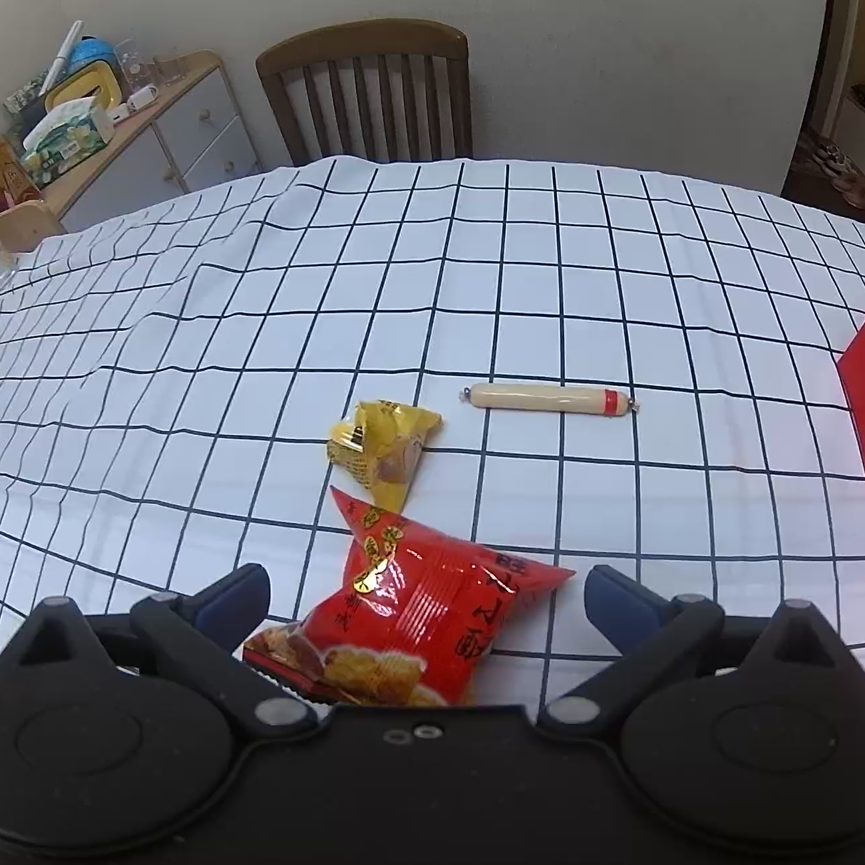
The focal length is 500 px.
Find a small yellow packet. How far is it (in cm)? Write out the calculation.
Pixel: (378, 446)
Endpoints: (333, 426), (416, 464)
Size in pixels = √((416 − 333)² + (464 − 426)²) = 91 px
Physical size ≈ 4.2 cm
Depth = focal length × physical size / size in pixels = 500 × 4.2 / 91 = 23.1 cm
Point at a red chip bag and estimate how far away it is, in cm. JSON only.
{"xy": [423, 602], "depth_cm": 15.8}
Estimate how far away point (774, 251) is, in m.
0.295
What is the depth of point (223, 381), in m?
0.293
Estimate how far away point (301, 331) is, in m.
0.303
